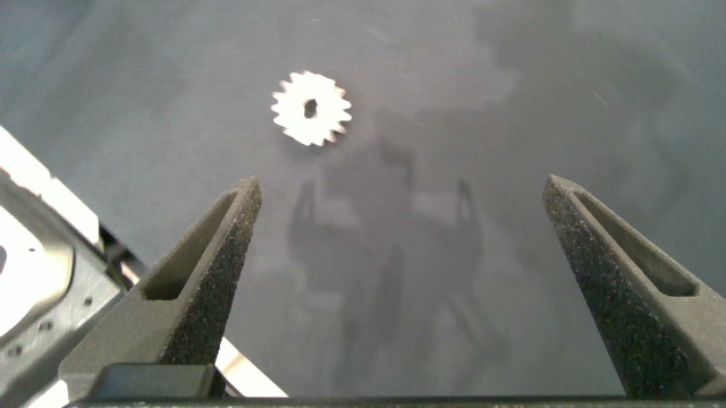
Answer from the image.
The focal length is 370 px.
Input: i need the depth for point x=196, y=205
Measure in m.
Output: 0.258m.
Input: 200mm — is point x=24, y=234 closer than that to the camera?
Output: No.
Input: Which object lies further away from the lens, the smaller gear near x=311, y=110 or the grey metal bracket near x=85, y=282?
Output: The grey metal bracket.
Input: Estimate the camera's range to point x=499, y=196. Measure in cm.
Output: 24.7cm.
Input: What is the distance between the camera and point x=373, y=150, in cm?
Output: 24.7cm.
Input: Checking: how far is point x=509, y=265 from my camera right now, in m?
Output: 0.253m.
